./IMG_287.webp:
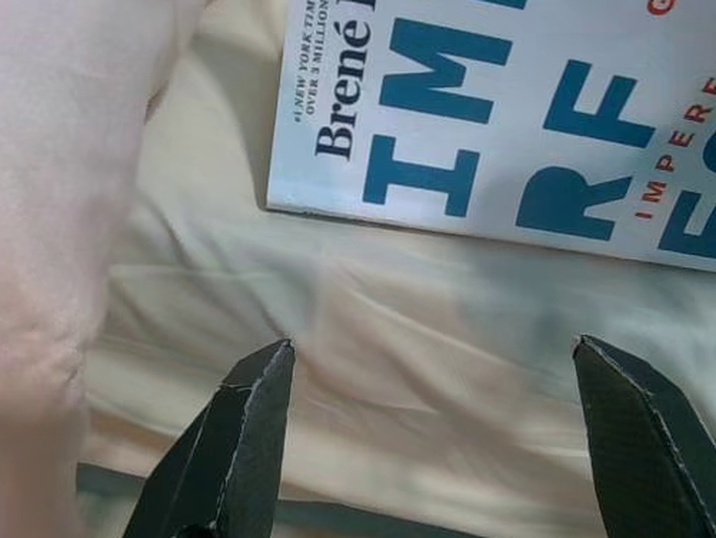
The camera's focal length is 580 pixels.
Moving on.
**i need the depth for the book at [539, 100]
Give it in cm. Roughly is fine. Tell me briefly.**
About 19 centimeters.

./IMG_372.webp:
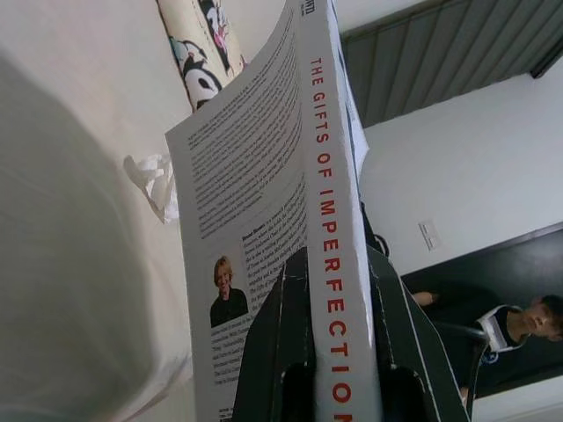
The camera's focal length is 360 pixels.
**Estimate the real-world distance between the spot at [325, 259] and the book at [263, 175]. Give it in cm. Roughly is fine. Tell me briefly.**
The distance is about 9 centimeters.

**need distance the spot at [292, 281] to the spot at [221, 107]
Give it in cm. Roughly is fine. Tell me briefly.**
Straight line: 14 centimeters.

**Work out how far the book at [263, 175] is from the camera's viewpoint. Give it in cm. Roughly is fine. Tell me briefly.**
I'd say 16 centimeters.

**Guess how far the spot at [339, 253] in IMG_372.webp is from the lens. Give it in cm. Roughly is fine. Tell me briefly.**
That's 7 centimeters.

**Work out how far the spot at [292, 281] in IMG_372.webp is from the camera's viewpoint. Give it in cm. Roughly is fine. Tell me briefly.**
8 centimeters, roughly.

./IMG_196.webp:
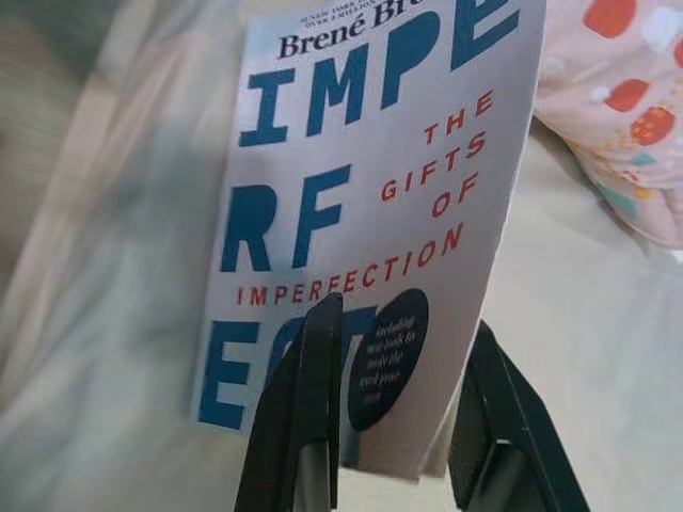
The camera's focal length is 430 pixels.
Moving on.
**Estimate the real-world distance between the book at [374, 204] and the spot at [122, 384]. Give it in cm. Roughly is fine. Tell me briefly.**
Estimated: 12 centimeters.

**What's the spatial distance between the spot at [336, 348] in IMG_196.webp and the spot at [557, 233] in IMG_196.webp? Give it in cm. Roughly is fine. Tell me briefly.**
Around 34 centimeters, point to point.

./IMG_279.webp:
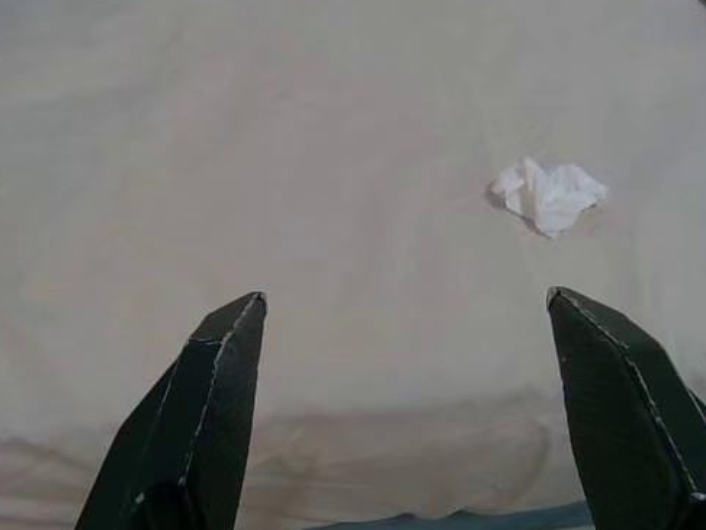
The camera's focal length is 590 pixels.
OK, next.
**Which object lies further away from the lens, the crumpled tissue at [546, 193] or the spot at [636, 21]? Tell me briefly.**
The spot at [636, 21] is farther.

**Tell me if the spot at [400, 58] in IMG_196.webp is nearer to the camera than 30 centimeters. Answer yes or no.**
yes

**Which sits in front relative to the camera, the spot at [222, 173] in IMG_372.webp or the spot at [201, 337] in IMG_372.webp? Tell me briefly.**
The nearer one is the spot at [201, 337] in IMG_372.webp.

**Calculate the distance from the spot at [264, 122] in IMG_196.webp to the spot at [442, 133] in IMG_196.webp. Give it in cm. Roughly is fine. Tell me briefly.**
About 9 centimeters apart.

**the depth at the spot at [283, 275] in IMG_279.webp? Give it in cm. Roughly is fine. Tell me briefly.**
Approximately 35 centimeters.

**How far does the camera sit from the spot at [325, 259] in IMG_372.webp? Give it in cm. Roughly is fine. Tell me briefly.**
7 centimeters from the camera.

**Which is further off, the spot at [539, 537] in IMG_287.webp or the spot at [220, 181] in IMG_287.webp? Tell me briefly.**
That would be the spot at [539, 537] in IMG_287.webp.

